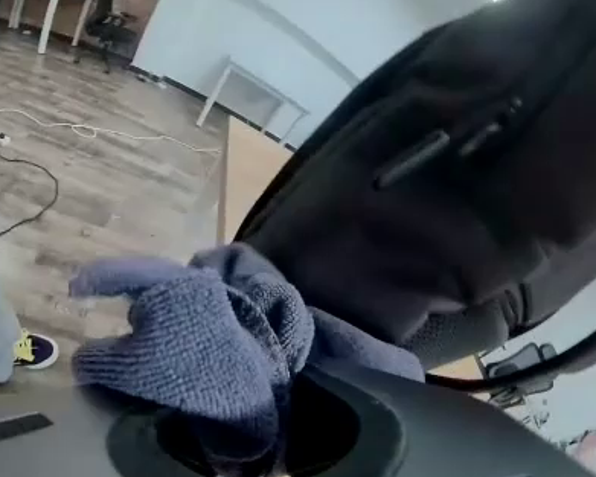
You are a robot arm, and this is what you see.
**What's the depth of the surface at <339, 60> in this frame, in m? Answer in a sentence.**
That's 2.70 m.

**From the camera, how far is the surface at <180, 75>, in m? Tell me briefly.**
2.40 m or so.

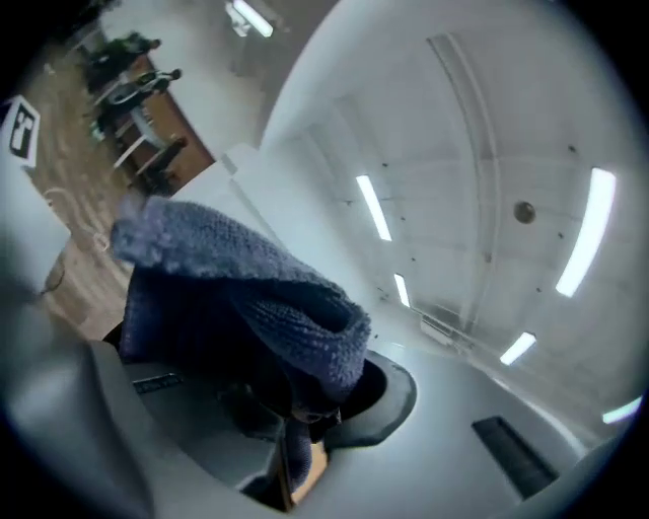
**What's the depth of the surface at <251, 134> in this frame, in m? Answer in a sentence.**
That's 2.32 m.

**From the camera, how far is the surface at <367, 275>, in m? Tell me briefly.**
4.82 m or so.

